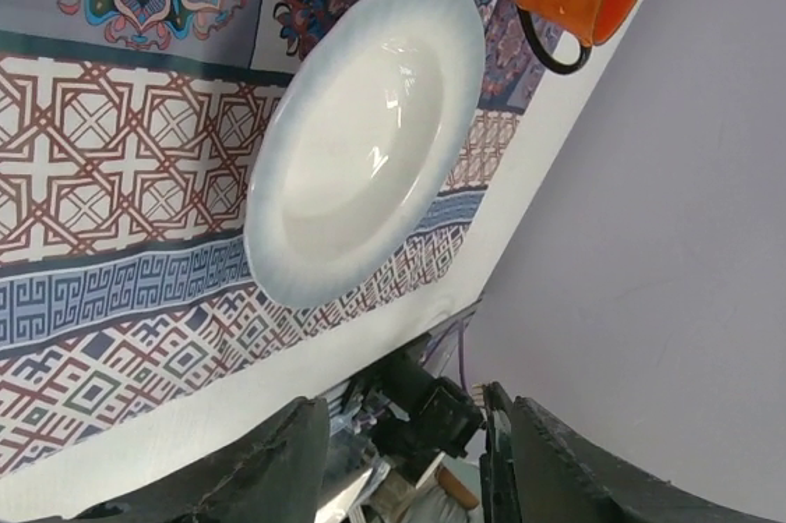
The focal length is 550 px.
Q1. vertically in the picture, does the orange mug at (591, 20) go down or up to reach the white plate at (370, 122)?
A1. down

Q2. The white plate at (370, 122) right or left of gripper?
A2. left

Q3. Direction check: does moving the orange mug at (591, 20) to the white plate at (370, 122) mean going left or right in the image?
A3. left

